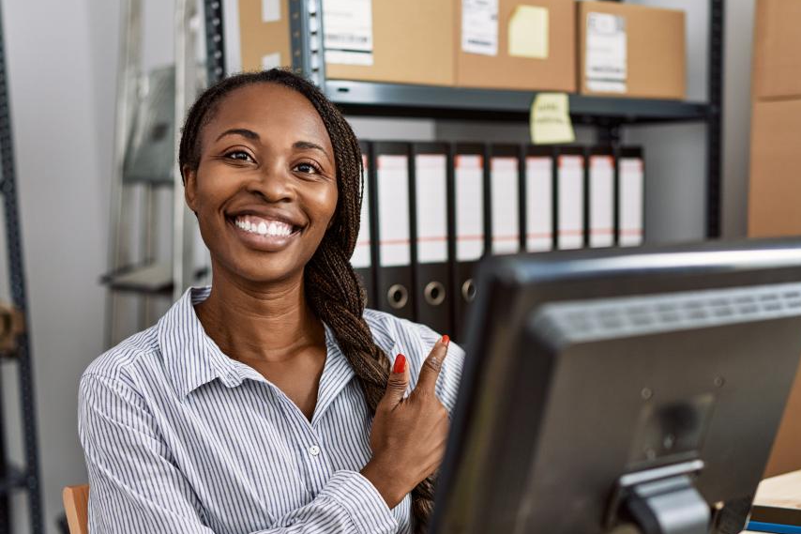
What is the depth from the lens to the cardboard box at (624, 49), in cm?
215.2
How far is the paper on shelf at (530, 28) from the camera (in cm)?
199.6
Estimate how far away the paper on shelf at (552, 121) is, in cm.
203.1
